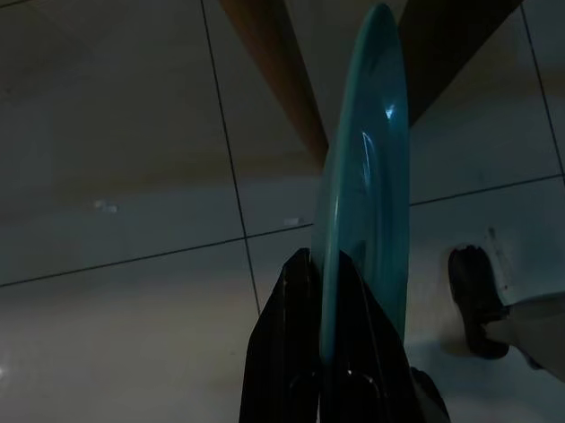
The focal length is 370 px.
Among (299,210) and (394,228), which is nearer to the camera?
(394,228)

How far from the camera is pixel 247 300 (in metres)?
0.662

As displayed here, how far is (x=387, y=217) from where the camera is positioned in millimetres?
209

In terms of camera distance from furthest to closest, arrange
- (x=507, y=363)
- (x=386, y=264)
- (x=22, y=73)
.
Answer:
(x=22, y=73), (x=507, y=363), (x=386, y=264)

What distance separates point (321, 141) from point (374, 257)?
0.308 m

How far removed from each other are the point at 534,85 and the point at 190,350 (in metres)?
0.793

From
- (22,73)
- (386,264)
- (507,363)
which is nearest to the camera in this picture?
(386,264)

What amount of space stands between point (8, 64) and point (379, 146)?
3.409 feet

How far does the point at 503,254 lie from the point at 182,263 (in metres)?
0.579

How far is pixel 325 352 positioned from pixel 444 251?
62.9cm

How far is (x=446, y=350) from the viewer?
624mm

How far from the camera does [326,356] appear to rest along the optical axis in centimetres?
7.1

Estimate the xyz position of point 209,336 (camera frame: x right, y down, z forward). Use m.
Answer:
(-0.135, 0.232, 0.667)

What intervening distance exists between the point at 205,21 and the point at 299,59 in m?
0.463

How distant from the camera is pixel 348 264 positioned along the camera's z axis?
8.7 cm

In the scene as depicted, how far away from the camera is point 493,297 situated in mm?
596

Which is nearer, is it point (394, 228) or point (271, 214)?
point (394, 228)

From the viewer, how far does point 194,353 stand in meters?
0.669

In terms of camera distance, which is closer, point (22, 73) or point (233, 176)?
point (233, 176)

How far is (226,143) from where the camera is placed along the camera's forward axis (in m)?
0.678

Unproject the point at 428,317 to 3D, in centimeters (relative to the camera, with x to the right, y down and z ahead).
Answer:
(25.8, 18.8, 63.1)

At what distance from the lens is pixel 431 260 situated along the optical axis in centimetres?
63.5

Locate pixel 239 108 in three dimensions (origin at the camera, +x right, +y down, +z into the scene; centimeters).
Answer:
(-8.2, -19.4, 68.0)
